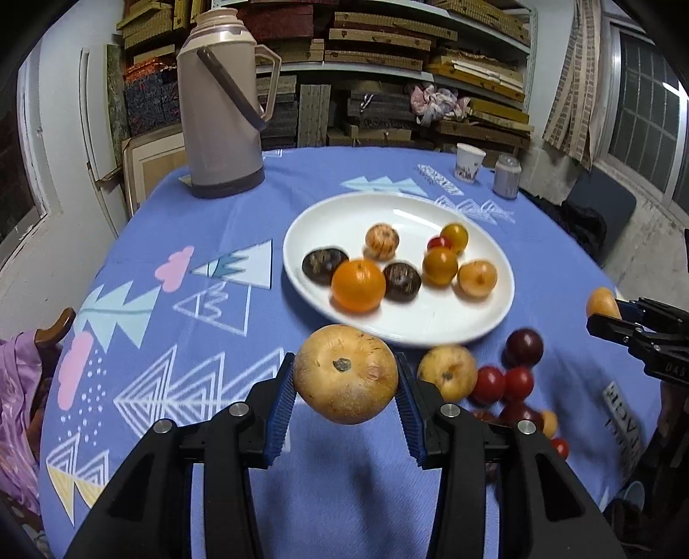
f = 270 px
Can you tell if pixel [517, 427] is more than 5.9 in away from the camera? (Y/N)

N

Any idea how far pixel [543, 414] is from pixel [406, 237]? [inches] Digits only.

10.4

Along the viewing direction, how far away is pixel [406, 237]? [inches] Digits only.

13.3

Pixel [414, 409] vs pixel [543, 414]: is the first one nearer the camera? (Y/N)

Y

How far off is pixel [517, 427] from pixel [505, 341]? [inches] Digits only.

8.0

the depth at pixel [505, 341]? [inches] Digits only.

9.1

How far is pixel [289, 459] from me, looking through this camera? [inches] Digits only.

6.0

What's the z-distance of pixel [369, 386] from the camera? [inches] Digits only.

3.7

